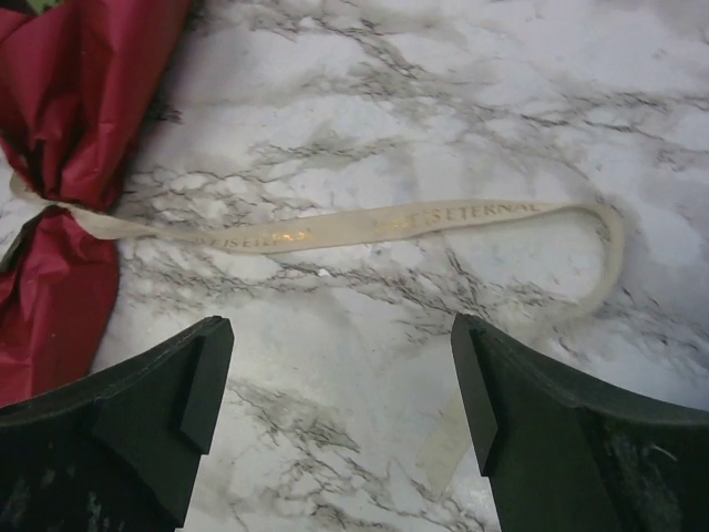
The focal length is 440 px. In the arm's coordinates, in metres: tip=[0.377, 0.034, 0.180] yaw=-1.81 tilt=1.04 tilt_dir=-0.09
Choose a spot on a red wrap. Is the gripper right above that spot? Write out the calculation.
Red wrap: pixel (82, 65)
Spot straight below the gripper: (409, 330)
Offset right in the picture ~ -0.220 m
Offset up in the picture ~ 0.193 m
Picture right, in the arm's axes = (cos(yaw), sin(yaw)) = (cos(-1.81), sin(-1.81)) = (-0.237, -0.972)
Picture up, in the arm's axes = (-sin(yaw), cos(yaw)) = (0.972, -0.237)
Move = offset right * picture right + offset up * picture up = -0.220 * (-0.237, -0.972) + 0.193 * (0.972, -0.237) = (0.240, 0.168) m
Goal = tip + move = (0.377, 0.034) + (0.240, 0.168) = (0.617, 0.202) m
Length of the move = sqrt(0.240**2 + 0.168**2) = 0.293 m
Lined up (within 0.02 m)? 0.293 >= 0.02, so no
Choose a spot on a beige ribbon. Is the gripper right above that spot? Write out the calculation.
Beige ribbon: pixel (402, 222)
Spot straight below the gripper: (409, 330)
Offset right in the picture ~ -0.003 m
Offset up in the picture ~ 0.079 m
Picture right, in the arm's axes = (cos(yaw), sin(yaw)) = (cos(-1.81), sin(-1.81)) = (-0.237, -0.972)
Picture up, in the arm's axes = (-sin(yaw), cos(yaw)) = (0.972, -0.237)
Move = offset right * picture right + offset up * picture up = -0.003 * (-0.237, -0.972) + 0.079 * (0.972, -0.237) = (0.077, -0.016) m
Goal = tip + move = (0.377, 0.034) + (0.077, -0.016) = (0.454, 0.018) m
Length of the move = sqrt(0.077**2 + (-0.016)**2) = 0.079 m
Lined up (within 0.02 m)? 0.079 >= 0.02, so no
